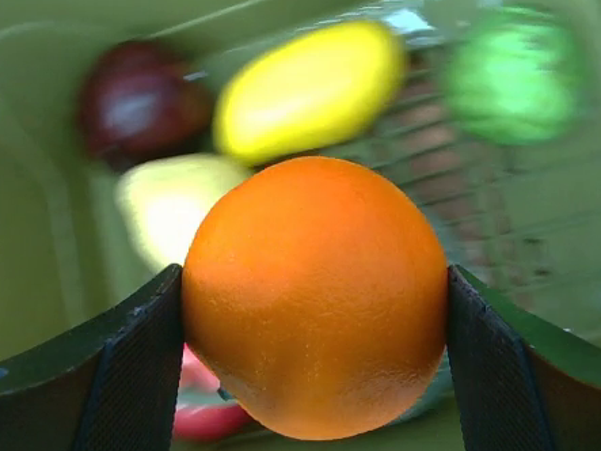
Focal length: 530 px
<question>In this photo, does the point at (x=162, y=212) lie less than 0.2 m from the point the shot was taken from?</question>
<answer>No.</answer>
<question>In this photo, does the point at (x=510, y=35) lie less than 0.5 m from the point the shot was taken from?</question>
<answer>Yes.</answer>
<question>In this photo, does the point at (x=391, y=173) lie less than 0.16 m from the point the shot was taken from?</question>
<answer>No.</answer>
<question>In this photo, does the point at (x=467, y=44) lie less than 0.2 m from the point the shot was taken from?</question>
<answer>No.</answer>
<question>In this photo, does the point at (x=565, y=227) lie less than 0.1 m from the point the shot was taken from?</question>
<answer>No.</answer>
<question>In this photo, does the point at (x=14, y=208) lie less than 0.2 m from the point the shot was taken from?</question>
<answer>No.</answer>
